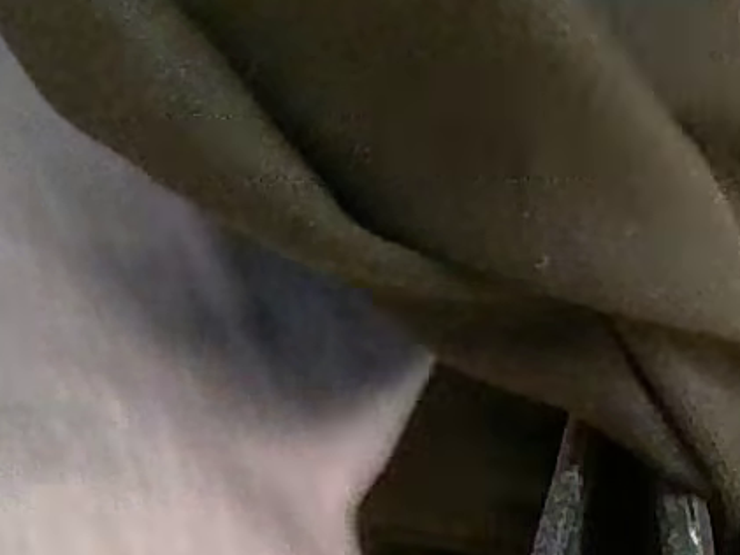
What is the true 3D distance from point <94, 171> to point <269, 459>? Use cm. 5.6
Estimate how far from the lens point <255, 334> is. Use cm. 17.9
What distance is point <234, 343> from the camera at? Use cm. 17.7
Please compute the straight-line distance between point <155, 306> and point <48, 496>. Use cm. 3.1
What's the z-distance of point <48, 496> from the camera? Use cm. 17.1
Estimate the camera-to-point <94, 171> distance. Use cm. 15.6
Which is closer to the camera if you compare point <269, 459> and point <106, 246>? point <106, 246>
